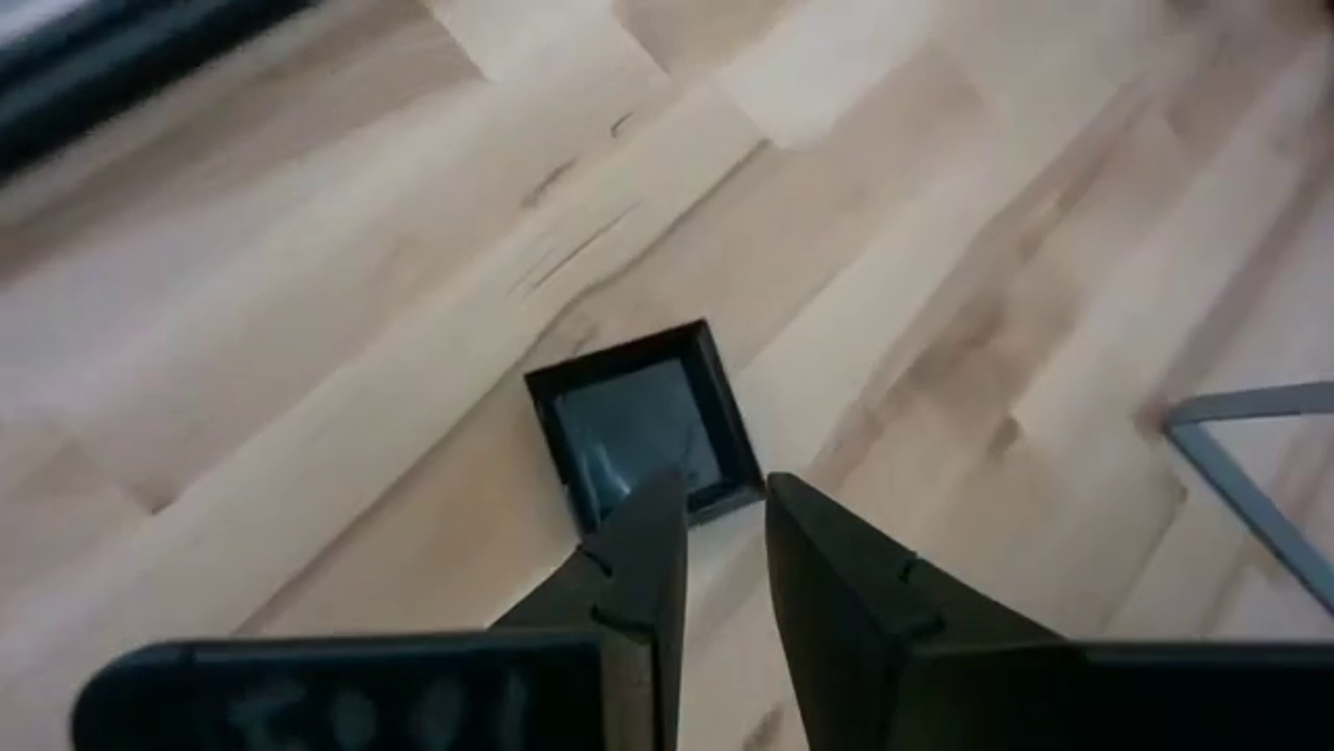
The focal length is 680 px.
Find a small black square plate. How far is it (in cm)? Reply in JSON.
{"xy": [640, 426], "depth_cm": 22.5}
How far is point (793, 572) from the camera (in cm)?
8.8
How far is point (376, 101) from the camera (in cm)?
21.8
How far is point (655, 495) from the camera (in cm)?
9.4
